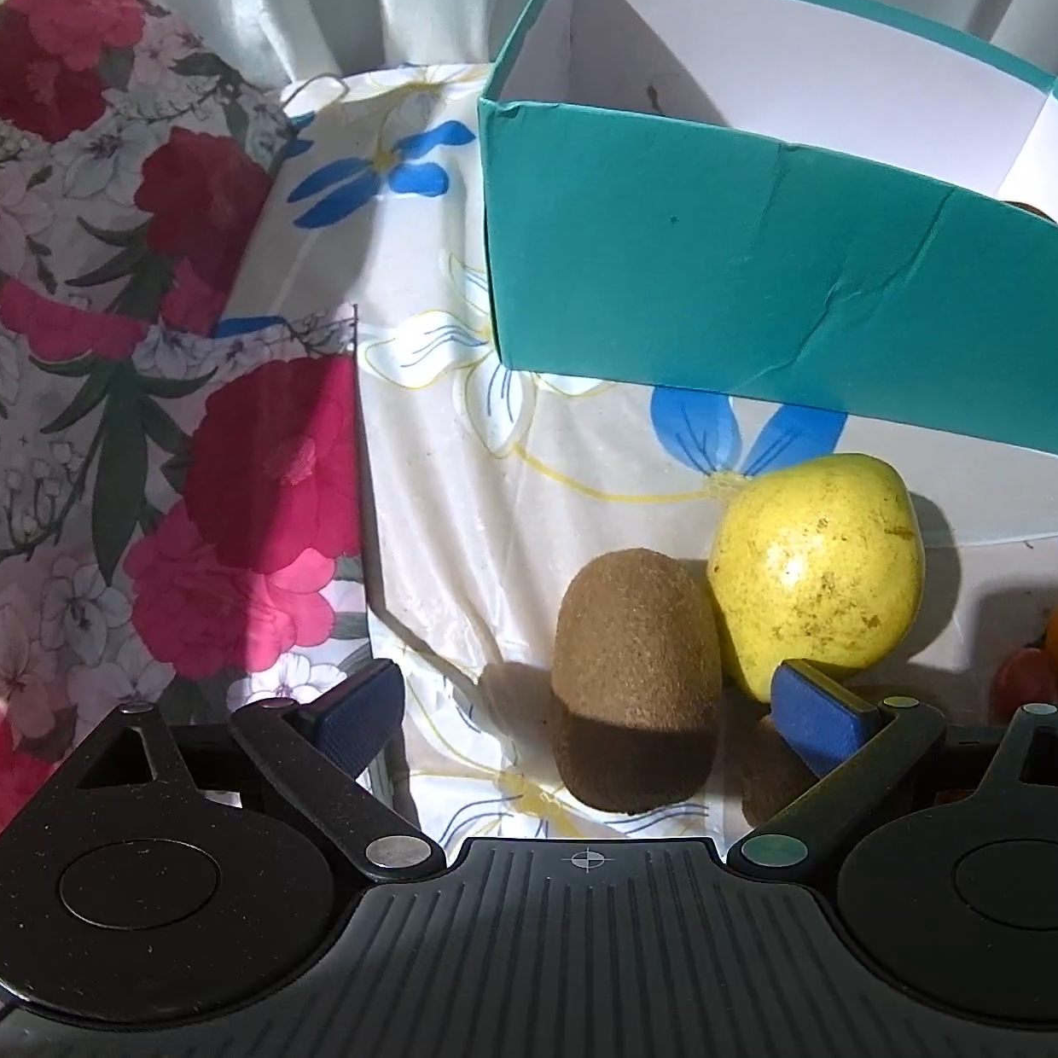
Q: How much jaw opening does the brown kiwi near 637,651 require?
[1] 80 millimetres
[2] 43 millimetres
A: 2
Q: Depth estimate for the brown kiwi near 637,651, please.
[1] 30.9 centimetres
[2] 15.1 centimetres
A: 2
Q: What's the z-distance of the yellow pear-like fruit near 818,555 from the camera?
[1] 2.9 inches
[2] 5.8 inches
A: 2
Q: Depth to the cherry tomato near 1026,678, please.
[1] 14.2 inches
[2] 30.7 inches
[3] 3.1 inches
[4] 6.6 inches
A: 4
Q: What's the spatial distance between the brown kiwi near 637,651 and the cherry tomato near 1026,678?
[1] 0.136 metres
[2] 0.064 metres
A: 1
